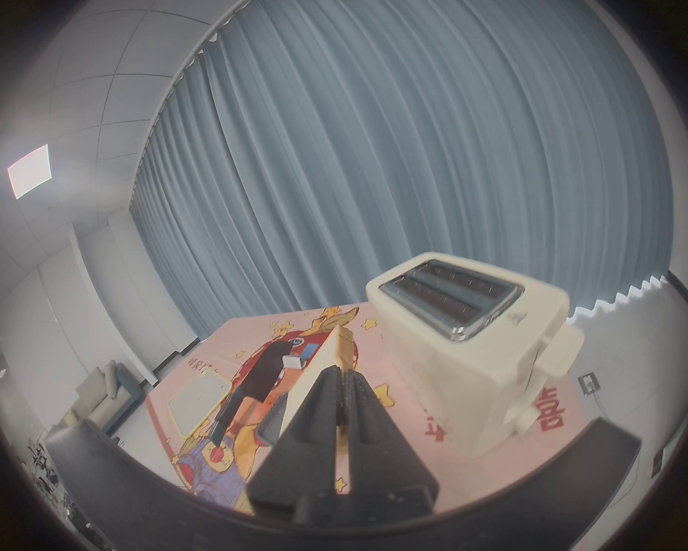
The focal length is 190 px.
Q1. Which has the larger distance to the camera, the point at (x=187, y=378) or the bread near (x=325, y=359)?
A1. point at (x=187, y=378)

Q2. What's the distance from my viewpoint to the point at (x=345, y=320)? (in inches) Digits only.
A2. 19.5

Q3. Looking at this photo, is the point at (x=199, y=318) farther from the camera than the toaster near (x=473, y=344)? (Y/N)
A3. Y.

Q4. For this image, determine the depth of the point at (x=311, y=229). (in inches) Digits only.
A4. 43.2

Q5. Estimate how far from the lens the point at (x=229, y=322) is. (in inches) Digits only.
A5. 33.6

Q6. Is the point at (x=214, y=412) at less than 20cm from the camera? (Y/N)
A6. N.

